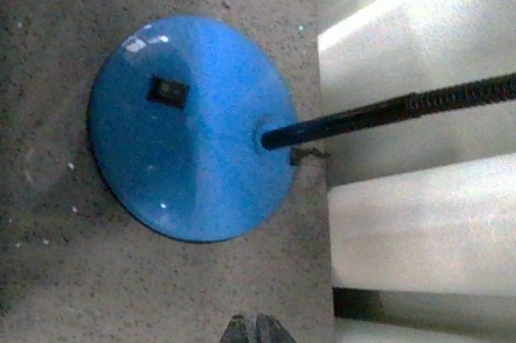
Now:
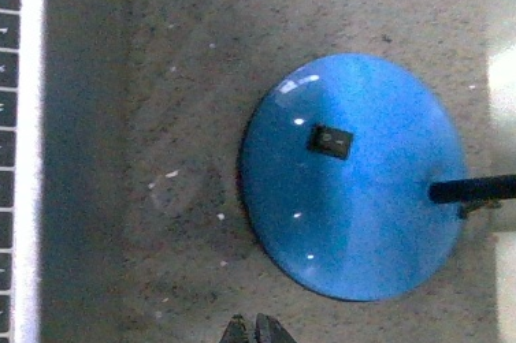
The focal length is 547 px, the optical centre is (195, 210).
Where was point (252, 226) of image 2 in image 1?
[102, 175]
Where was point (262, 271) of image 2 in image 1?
[112, 216]
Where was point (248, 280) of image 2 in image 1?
[100, 225]
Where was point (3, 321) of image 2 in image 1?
out of view
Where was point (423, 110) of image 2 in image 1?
[257, 68]
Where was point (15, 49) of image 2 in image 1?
out of view
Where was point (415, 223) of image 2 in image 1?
[251, 169]
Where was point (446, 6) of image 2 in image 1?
out of view
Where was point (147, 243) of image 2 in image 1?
out of view
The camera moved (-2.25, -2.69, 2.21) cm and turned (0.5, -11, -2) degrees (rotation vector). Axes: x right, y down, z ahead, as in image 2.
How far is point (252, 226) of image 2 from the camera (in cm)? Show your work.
Same point in image 1: (102, 175)
Lens distortion: small
Corrected for the turn = (102, 175) rotated by (-0.5, 11, 2) degrees = (209, 179)
Disparity in y = 179 - 226 = -47 px
Pixels from centre = 179 - 210 = -31 px
Depth = (focal length × move down - pixels from centre × move ahead) / disparity = (547 × (-2.69) - (-31) × 2.21) / (-47) = (-1471.43 - (-68.51)) / (-47) = -1402.92 / (-47) = 29.8 cm
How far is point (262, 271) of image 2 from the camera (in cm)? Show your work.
Same point in image 1: (112, 216)
Lens distortion: small
Corrected for the turn = (112, 216) rotated by (-0.5, 11, 2) degrees = (217, 220)
Disparity in y = 220 - 271 = -51 px
Pixels from centre = 220 - 210 = 10 px
Depth = (focal length × move down - pixels from centre × move ahead) / disparity = (547 × (-2.69) - 10 × 2.21) / (-51) = (-1471.43 - 22.1) / (-51) = -1493.53 / (-51) = 29.3 cm
